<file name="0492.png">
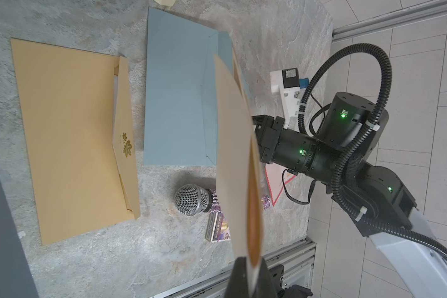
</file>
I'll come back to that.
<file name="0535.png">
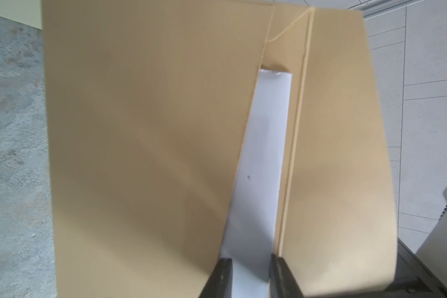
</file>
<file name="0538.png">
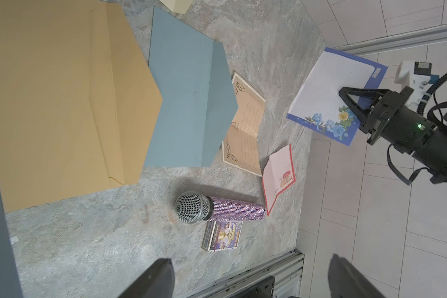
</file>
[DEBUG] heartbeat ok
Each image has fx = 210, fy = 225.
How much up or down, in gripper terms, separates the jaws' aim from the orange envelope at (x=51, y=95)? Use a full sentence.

In the wrist view, the vertical jog that puts the tool tip in line with the orange envelope at (x=51, y=95) is 3.3 centimetres up.

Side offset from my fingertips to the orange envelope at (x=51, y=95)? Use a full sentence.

The off-center distance of the orange envelope at (x=51, y=95) from the gripper centerline is 21.7 centimetres left.

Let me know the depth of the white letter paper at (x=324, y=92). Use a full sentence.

The distance from the camera to the white letter paper at (x=324, y=92) is 37.9 centimetres.

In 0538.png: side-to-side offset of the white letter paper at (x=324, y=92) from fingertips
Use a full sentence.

Measured left/right from the fingertips, the white letter paper at (x=324, y=92) sits 13.2 centimetres right.

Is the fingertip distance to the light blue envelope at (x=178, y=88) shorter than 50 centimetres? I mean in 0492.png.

Yes

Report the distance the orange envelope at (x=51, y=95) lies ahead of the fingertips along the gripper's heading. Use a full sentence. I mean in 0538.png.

The forward distance from the fingertips along the tool axis to the orange envelope at (x=51, y=95) is 16.5 centimetres.

